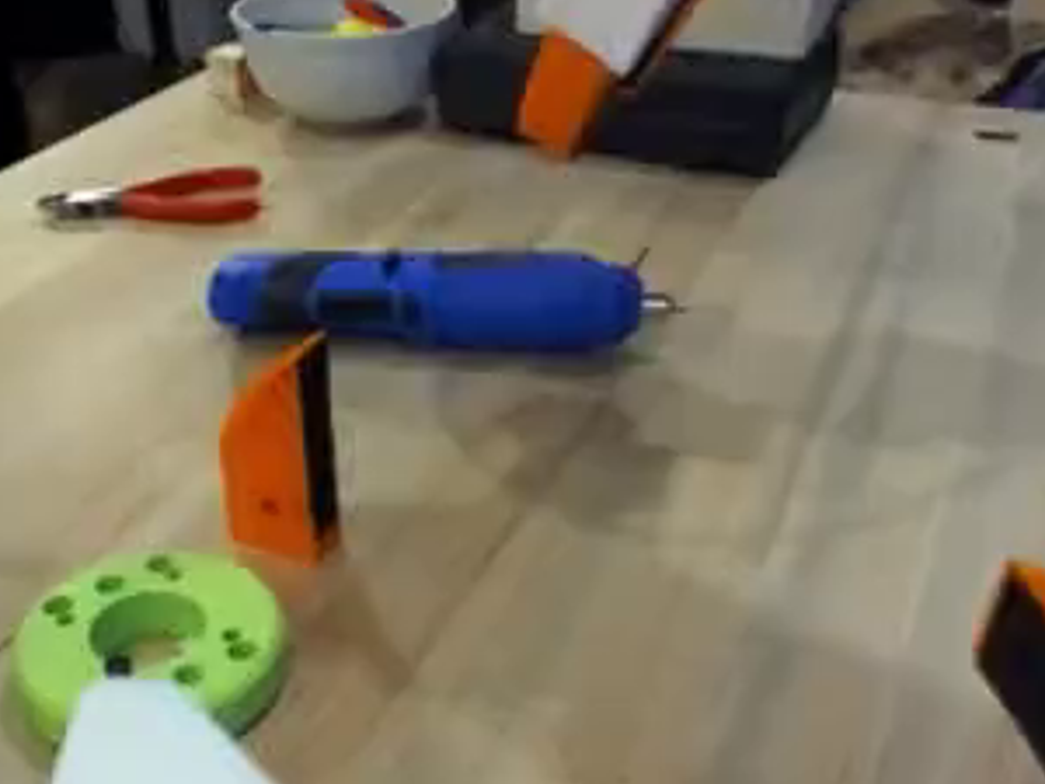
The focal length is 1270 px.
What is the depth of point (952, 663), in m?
0.421
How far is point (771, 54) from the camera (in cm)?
77.3
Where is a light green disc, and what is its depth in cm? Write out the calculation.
Location: (172, 615)
Edge pixels: (15, 659), (286, 634)
Span in pixels = √((286 - 15)² + (659 - 634)²) = 272 px
Actual span ≈ 8.6 cm
Distance from the camera = focal length · actual span / span in pixels = 1270 · 8.6 / 272 = 40.2 cm
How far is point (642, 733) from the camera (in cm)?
39.9
